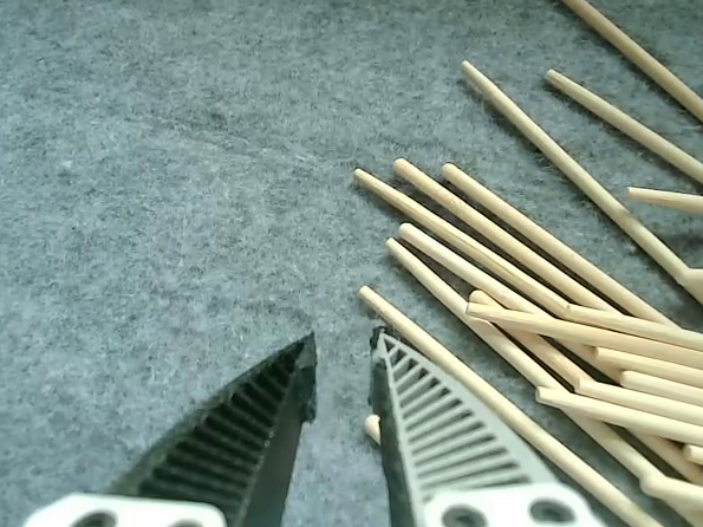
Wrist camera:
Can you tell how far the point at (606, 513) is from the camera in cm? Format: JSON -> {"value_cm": 14.4}
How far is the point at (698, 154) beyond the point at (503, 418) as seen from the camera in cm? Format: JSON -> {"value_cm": 3.6}
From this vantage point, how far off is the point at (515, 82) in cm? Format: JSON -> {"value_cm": 20.8}
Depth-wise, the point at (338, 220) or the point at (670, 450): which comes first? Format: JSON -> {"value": "point at (670, 450)"}
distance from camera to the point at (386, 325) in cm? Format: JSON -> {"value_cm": 16.9}
